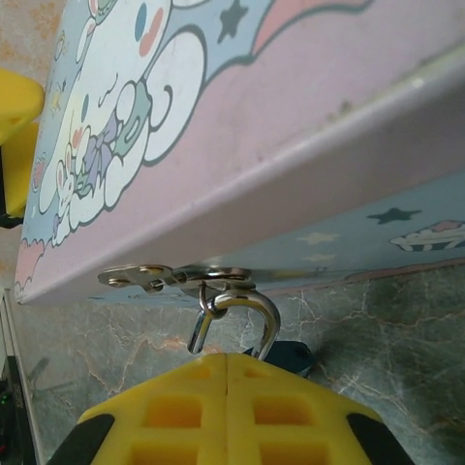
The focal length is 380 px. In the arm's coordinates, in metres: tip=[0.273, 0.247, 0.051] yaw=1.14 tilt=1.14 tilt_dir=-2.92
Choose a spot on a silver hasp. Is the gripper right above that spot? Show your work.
Silver hasp: at (157, 279)
Where the gripper would land: (325, 370)
Error right in the image ≈ 0.006 m (measured parallel to the ground, though from here the point appears left of the landing spot)
Error up in the image ≈ 0.019 m
Image right, in the arm's axes = (cos(yaw), sin(yaw)) = (cos(1.14), sin(1.14)) = (0.418, 0.909)
Image up, in the arm's axes = (-sin(yaw), cos(yaw)) = (-0.909, 0.418)
Move = error right × image right + error up × image up = 0.006 × (0.418, 0.909) + 0.019 × (-0.909, 0.418) = (-0.015, 0.013) m
New position = tip + move = (0.273, 0.247) + (-0.015, 0.013) = (0.258, 0.260) m
Length of the move = √((-0.015)² + 0.013²) = 0.01985 m
Lined up (within 0.02 m)? 0.01985 < 0.02, so yes
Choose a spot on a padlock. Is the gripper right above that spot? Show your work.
Padlock: at (239, 315)
Where the gripper would land: (325, 370)
Error right in the image ≈ -0.040 m
Error up in the image ≈ 0.021 m
Image right, in the arm's axes = (cos(yaw), sin(yaw)) = (cos(1.14), sin(1.14)) = (0.418, 0.909)
Image up, in the arm's axes = (-sin(yaw), cos(yaw)) = (-0.909, 0.418)
Move = error right × image right + error up × image up = -0.040 × (0.418, 0.909) + 0.021 × (-0.909, 0.418) = (-0.036, -0.028) m
New position = tip + move = (0.273, 0.247) + (-0.036, -0.028) = (0.237, 0.219) m
Length of the move = √((-0.036)² + (-0.028)²) = 0.046 m
Lined up (within 0.02 m)? 0.046 ≥ 0.02, so no
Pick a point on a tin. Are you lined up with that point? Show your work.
Tin: at (302, 126)
Where the gripper would land: (325, 370)
Error right in the image ≈ 0.060 m (measured parallel to the ground, though from here the point appears left of the landing spot)
Error up in the image ≈ 0.022 m
Image right, in the arm's axes = (cos(yaw), sin(yaw)) = (cos(1.14), sin(1.14)) = (0.418, 0.909)
Image up, in the arm's axes = (-sin(yaw), cos(yaw)) = (-0.909, 0.418)
Move = error right × image right + error up × image up = 0.060 × (0.418, 0.909) + 0.022 × (-0.909, 0.418) = (0.005, 0.064) m
New position = tip + move = (0.273, 0.247) + (0.005, 0.064) = (0.278, 0.311) m
Length of the move = √(0.005² + 0.064²) = 0.064 m
Lined up (within 0.02 m)? 0.064 ≥ 0.02, so no
